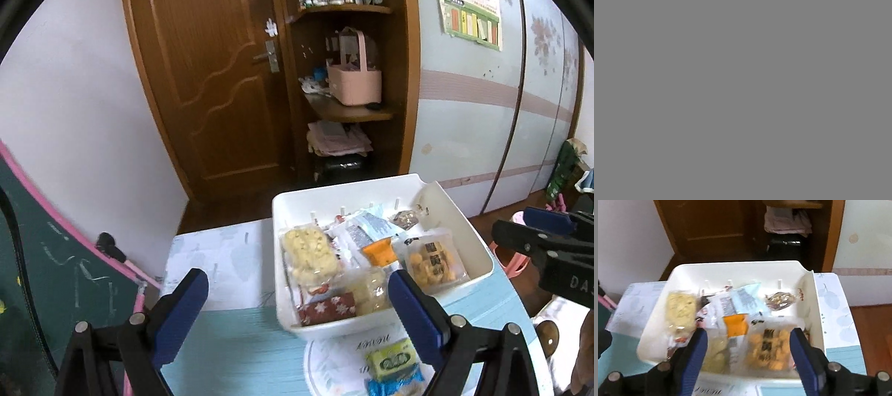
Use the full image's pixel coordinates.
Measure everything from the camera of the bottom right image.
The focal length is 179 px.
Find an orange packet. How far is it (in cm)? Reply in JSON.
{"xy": [737, 323], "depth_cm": 32.4}
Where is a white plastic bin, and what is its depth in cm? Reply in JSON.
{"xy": [654, 341], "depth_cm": 30.0}
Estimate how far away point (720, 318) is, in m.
0.36
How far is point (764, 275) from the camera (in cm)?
39.5
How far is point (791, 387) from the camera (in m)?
0.27
